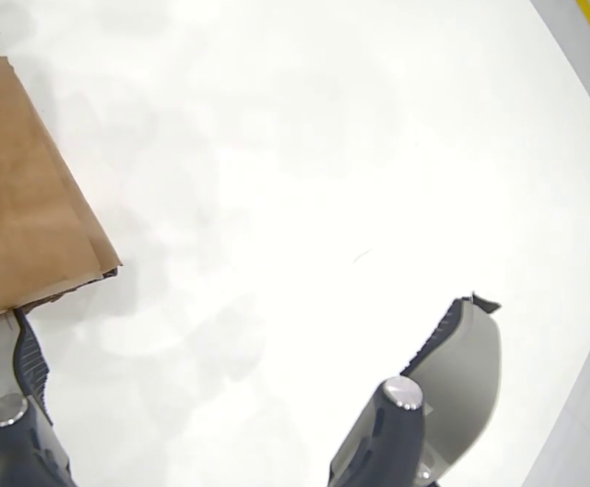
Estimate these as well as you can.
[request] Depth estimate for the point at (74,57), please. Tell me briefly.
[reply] It's roughly 18.2 cm from the lens.
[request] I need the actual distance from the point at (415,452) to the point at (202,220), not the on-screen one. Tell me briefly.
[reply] 18.0 cm
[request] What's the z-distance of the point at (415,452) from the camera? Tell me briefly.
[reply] Close to 7.0 cm.
